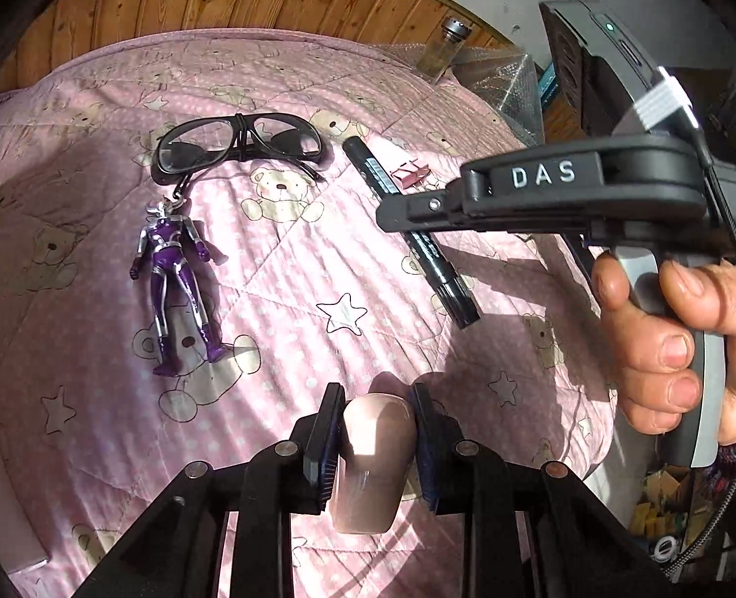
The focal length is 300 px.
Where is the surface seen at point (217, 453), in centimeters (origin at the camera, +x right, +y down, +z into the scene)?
(-6.9, 6.9, 11.1)

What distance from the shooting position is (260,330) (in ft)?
0.490

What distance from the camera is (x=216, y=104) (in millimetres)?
225

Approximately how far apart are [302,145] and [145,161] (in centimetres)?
13.8

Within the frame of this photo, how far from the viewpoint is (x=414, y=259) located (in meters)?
0.219

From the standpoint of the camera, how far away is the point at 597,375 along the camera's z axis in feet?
0.851

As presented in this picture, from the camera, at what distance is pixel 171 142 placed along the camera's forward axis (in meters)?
0.170

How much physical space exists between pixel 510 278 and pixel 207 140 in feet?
0.986

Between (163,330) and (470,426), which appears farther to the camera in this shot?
(470,426)

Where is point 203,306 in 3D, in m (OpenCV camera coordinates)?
(-0.084, 0.003, 0.137)

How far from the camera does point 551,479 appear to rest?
0.182ft

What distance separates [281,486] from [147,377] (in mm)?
100

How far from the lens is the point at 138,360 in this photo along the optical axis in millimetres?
113

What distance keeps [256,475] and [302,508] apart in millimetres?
15

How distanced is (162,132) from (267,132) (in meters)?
0.099

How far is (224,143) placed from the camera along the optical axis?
0.206 meters

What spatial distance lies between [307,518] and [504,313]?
0.211 meters

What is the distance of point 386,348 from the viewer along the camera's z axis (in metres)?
0.173

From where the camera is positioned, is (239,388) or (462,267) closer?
(239,388)

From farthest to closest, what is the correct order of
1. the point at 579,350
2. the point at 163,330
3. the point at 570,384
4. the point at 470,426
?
the point at 579,350, the point at 570,384, the point at 470,426, the point at 163,330

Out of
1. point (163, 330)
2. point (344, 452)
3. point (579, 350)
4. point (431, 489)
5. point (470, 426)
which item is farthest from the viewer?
point (579, 350)

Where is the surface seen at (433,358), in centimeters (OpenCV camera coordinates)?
(4.2, 3.7, 18.4)

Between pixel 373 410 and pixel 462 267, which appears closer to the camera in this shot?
pixel 373 410
